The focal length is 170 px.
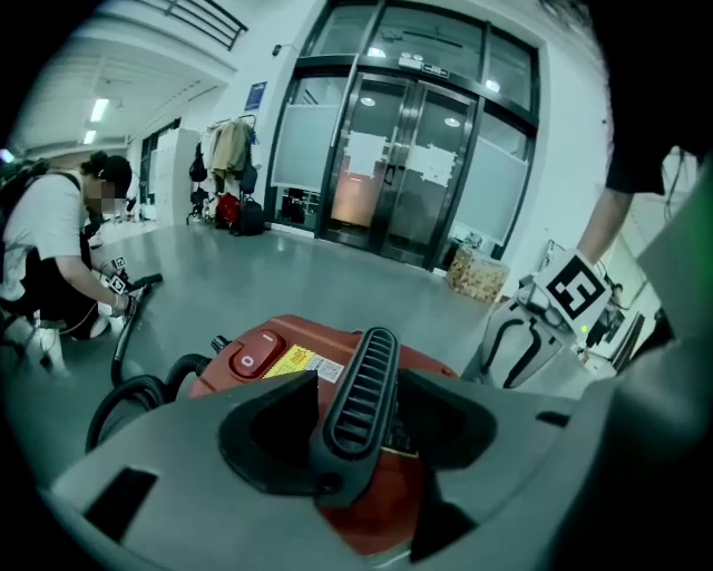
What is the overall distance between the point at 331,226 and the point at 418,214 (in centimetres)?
122.7

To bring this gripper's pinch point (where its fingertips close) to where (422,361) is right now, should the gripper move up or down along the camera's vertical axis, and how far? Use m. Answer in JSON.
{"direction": "down", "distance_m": 0.030}

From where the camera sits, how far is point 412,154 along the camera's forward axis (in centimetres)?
175.2

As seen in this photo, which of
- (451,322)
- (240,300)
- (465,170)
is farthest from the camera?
(465,170)

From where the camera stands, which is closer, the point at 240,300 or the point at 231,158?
the point at 240,300

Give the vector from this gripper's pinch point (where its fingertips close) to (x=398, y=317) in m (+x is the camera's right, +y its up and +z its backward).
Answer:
(0.262, -0.162, -1.044)

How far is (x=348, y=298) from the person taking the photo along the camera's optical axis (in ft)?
3.925

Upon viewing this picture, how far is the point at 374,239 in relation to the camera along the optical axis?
231.4 cm

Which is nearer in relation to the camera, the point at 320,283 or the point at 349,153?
the point at 320,283

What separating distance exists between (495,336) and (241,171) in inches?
106.45

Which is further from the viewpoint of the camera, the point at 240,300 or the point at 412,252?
the point at 412,252

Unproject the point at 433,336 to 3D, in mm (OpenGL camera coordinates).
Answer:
(498, -334, -1055)

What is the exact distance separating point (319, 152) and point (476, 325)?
2800 mm

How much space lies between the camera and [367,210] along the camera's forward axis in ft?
7.111

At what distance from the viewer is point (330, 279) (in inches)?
54.77

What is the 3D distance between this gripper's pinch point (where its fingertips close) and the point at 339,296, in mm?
1091

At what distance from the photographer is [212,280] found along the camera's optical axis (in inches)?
36.17

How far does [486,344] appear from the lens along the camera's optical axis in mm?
212

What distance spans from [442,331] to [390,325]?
41.6 cm

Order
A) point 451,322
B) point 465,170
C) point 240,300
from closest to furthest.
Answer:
point 240,300, point 451,322, point 465,170

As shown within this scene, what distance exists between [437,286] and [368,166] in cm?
176.3

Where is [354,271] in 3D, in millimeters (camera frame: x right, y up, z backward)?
(-50, 152, -1665)

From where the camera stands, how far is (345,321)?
964 millimetres

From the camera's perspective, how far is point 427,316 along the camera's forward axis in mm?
1259

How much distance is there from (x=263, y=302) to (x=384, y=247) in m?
1.827

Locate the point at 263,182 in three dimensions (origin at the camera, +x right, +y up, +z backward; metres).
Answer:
(-1.473, 1.599, -2.122)

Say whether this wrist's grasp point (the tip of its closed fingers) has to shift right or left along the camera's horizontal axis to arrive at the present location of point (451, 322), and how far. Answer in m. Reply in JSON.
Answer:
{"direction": "right", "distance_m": 0.738}
